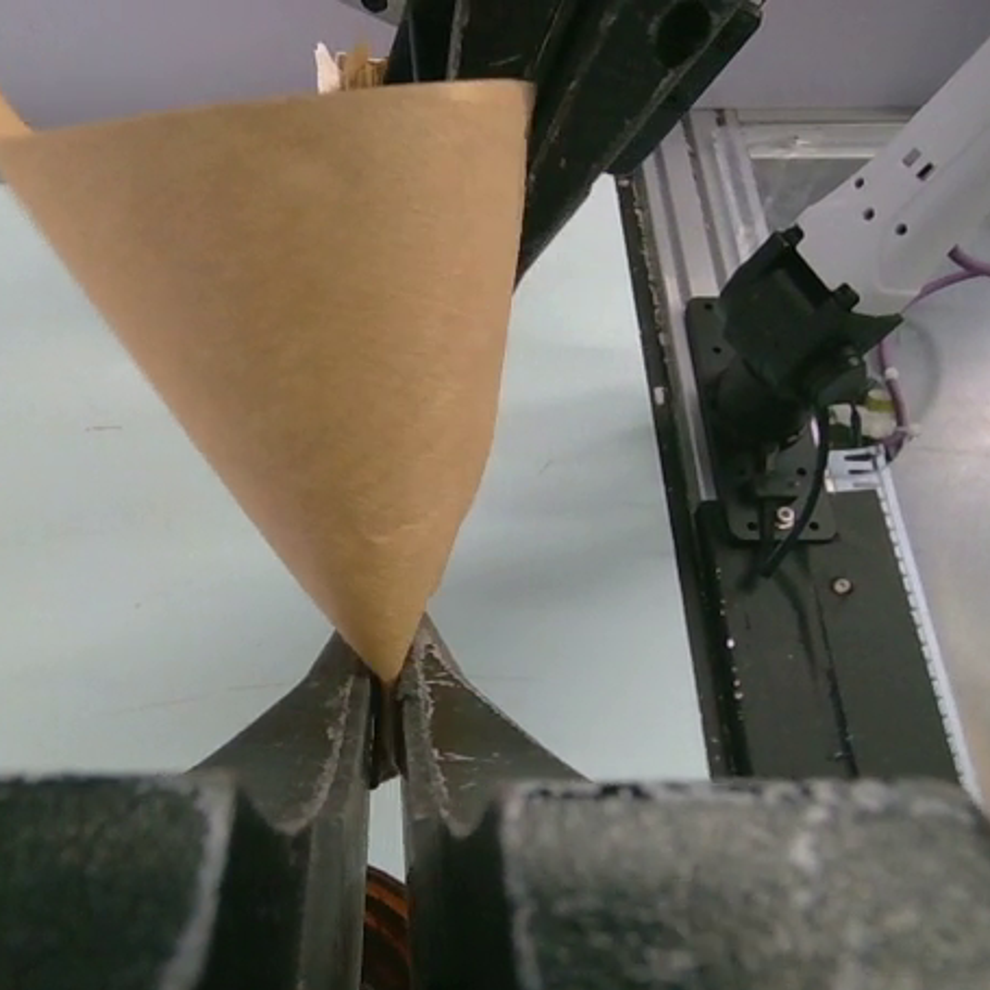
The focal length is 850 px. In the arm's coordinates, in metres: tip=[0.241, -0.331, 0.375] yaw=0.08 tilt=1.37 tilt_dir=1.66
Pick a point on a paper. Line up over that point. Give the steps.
Paper: pixel (294, 260)
Spot straight below the gripper: (386, 629)
Error right in the picture ≈ -0.006 m
Error up in the picture ≈ 0.012 m
Picture right, in the arm's axes = (cos(yaw), sin(yaw)) = (cos(0.08), sin(0.08)) = (0.997, 0.080)
Picture up, in the arm's axes = (-sin(yaw), cos(yaw)) = (-0.080, 0.997)
Move = error right × picture right + error up × picture up = -0.006 × (0.997, 0.080) + 0.012 × (-0.080, 0.997) = (-0.007, 0.011) m
Target = tip + move = (0.241, -0.331) + (-0.007, 0.011) = (0.234, -0.320) m
Length of the move = √((-0.007)² + 0.011²) = 0.013 m
Already lined up (within 0.02 m)? 0.013 < 0.02, so yes
